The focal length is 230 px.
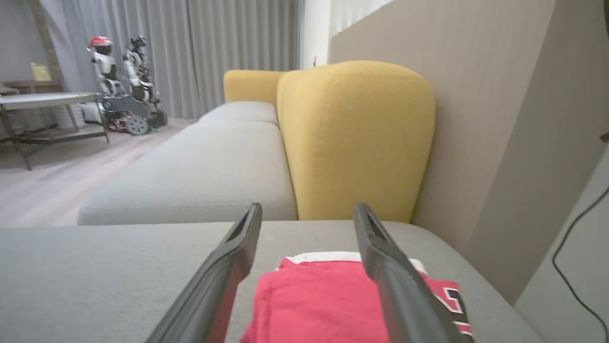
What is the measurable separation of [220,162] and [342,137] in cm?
45.7

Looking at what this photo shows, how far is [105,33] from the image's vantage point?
2.87 metres

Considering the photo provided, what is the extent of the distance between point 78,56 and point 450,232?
14.729 feet

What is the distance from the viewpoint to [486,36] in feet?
1.37

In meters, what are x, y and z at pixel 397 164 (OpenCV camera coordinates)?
(0.217, -0.062, 0.550)

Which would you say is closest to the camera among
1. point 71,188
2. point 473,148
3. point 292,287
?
point 292,287

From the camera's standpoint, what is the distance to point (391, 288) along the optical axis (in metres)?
0.07

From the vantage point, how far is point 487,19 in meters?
0.41

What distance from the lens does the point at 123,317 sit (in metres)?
0.26

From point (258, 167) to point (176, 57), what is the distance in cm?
328.1

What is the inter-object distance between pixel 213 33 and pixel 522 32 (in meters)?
3.60

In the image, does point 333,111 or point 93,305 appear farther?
point 333,111

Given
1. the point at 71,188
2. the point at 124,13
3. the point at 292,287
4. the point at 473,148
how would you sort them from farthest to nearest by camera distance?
1. the point at 124,13
2. the point at 71,188
3. the point at 473,148
4. the point at 292,287

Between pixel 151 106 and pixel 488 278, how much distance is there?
3.25m

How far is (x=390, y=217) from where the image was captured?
2.039 ft

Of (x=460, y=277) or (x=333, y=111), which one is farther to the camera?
(x=333, y=111)

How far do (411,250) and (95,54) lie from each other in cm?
388.2

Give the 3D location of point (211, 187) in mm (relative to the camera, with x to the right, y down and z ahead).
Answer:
(-256, -7, 637)

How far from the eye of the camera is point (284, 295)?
0.24m

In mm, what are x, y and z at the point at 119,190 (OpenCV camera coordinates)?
(-490, -1, 609)

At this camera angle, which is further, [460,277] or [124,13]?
[124,13]

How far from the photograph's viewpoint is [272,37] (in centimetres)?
315.3

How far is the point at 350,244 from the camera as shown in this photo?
41.2cm
